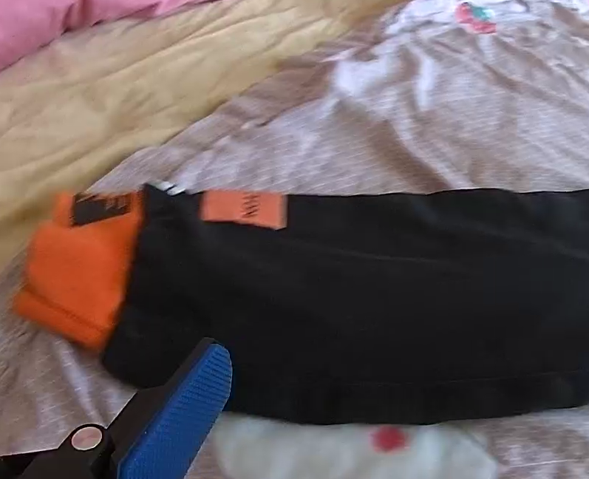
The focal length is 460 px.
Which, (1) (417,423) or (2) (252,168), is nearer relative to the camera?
(1) (417,423)

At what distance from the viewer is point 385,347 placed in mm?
173

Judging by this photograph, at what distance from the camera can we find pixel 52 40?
0.355m

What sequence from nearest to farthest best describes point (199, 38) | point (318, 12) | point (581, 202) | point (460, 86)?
point (581, 202) → point (460, 86) → point (199, 38) → point (318, 12)

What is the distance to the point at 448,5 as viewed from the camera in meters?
0.417

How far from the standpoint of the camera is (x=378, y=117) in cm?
27.2

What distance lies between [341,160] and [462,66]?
0.164 m

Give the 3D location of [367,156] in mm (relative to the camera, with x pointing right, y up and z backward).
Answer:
(42, 48, -261)

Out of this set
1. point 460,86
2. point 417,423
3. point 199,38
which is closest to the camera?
point 417,423

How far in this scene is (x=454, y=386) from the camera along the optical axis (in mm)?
160

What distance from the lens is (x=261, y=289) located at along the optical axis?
18.7cm

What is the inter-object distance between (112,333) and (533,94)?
1.112 ft

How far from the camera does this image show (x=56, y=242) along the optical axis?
0.570ft

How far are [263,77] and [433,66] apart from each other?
5.28 inches

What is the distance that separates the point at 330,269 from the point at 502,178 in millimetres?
130

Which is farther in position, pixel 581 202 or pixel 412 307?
pixel 581 202

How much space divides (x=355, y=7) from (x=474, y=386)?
16.12 inches

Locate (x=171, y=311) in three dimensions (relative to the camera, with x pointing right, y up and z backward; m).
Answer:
(-0.050, -0.028, -0.176)

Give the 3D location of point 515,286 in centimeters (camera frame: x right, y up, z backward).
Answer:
(9.8, -2.2, -18.7)

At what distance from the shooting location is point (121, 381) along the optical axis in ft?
0.545

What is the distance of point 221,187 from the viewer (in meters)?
0.240

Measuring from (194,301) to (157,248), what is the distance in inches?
1.23

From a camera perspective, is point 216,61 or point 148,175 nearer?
point 148,175
